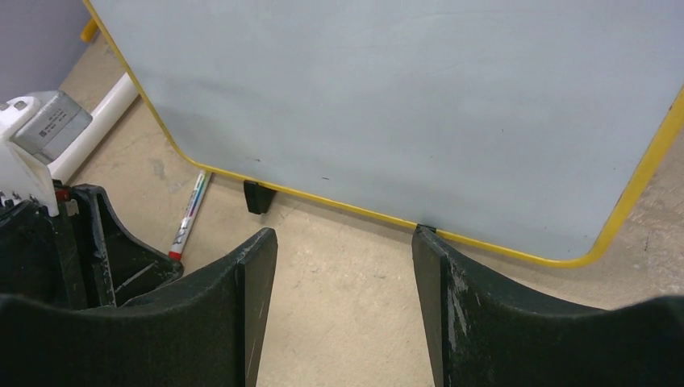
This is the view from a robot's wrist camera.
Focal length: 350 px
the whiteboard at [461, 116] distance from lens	17.0 centimeters.
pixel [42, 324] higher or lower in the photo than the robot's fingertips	Lower.
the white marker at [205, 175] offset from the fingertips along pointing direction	18.0 centimeters.
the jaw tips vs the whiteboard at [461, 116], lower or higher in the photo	Lower.
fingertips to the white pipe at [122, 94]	41.2 centimeters.
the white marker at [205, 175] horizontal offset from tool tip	Left: 14.4 centimeters.
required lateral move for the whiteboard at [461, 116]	Right.
